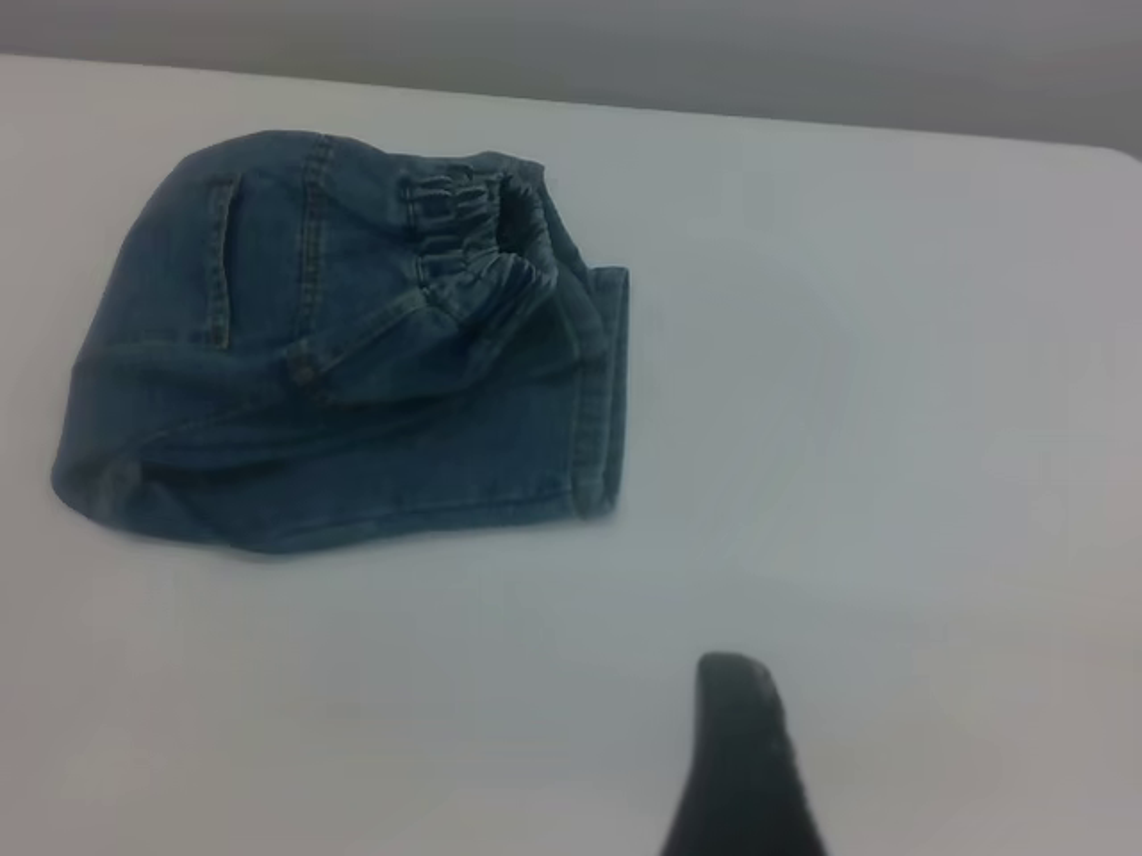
> I'd like to know the width of the denim at 350,343.
[1] 262 millimetres
[2] 154 millimetres
1
> Tell me how far into the scene the pocket sits, measured from the camera.
[1] 531 millimetres
[2] 1099 millimetres
[3] 1582 millimetres
[4] 764 millimetres
1
> Could you estimate how far the denim at 350,343 is from the camera?
[1] 339 millimetres
[2] 478 millimetres
2
> Any idea how far the pocket at 168,289 is from the denim at 350,343?
[1] 115 millimetres
[2] 177 millimetres
1
